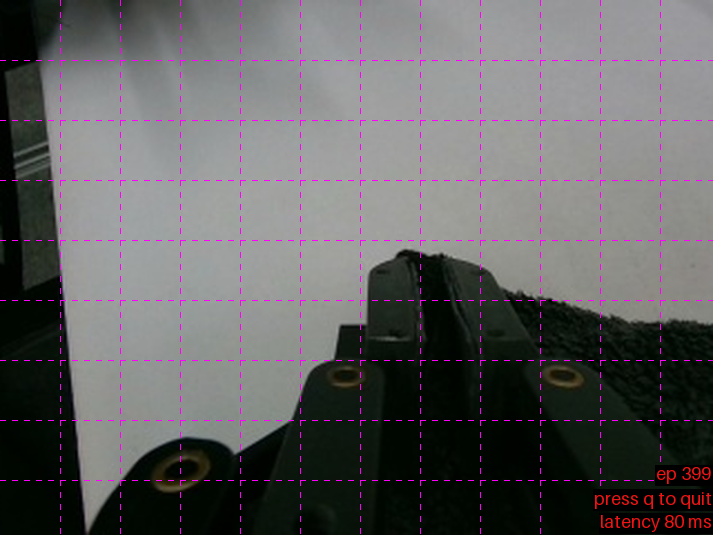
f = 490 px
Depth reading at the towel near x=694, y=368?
9.1 cm.
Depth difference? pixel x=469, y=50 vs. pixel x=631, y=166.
4.2 cm.
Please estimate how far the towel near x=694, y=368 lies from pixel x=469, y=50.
15.6 cm.
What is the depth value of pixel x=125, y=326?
15.5 cm.
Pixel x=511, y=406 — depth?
7.4 cm.
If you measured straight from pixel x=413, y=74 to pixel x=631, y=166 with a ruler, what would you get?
9.1 cm.
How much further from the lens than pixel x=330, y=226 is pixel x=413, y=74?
3.3 cm.
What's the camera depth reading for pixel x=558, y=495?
5.9 cm.
